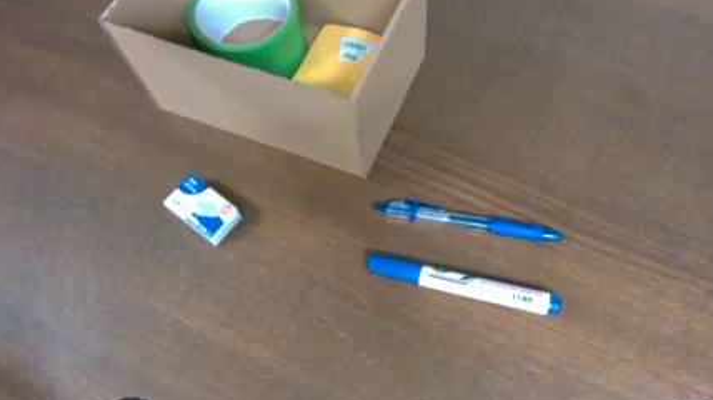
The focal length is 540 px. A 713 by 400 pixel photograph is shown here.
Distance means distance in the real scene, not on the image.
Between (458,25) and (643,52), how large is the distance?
0.558ft

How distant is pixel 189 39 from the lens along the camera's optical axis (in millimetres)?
483

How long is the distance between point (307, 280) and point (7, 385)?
214 mm

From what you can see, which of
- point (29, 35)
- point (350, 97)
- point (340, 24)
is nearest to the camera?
point (350, 97)

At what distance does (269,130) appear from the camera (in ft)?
1.434

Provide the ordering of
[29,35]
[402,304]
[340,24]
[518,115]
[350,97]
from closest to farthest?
[350,97]
[402,304]
[518,115]
[340,24]
[29,35]

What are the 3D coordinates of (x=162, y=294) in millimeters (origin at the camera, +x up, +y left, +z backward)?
(-69, 140, -408)

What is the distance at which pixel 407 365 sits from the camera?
1.205 feet

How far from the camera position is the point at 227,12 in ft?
1.638

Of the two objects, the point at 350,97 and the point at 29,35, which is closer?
the point at 350,97

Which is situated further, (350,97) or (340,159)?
(340,159)

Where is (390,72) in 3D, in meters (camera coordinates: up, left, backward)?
(0.093, -0.026, -0.403)

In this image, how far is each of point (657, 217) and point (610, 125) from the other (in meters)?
0.089

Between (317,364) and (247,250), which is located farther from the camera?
(247,250)

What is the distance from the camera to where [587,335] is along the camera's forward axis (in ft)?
1.192

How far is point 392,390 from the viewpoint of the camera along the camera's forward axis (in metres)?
0.361

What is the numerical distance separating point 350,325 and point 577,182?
0.692 ft

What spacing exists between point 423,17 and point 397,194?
142mm

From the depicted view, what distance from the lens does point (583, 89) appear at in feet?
1.506

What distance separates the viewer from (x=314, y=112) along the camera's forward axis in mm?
388

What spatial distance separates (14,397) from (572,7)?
0.552 meters

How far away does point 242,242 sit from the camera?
421mm

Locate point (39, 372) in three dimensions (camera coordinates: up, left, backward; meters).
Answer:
(-0.120, 0.217, -0.390)
